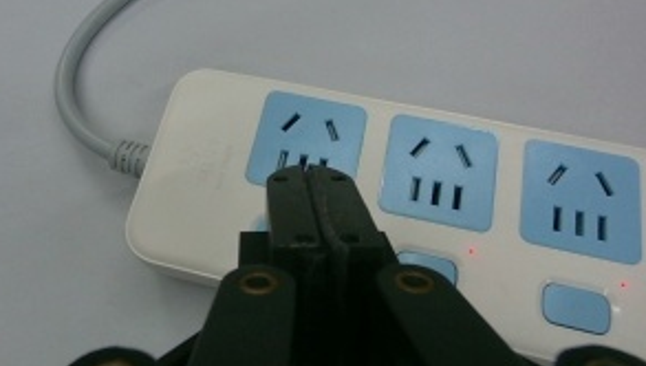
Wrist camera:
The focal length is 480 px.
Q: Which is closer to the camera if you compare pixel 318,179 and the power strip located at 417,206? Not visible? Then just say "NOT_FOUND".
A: pixel 318,179
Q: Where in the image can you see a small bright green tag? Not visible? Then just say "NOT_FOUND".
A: NOT_FOUND
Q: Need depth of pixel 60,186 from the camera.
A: ~175 mm
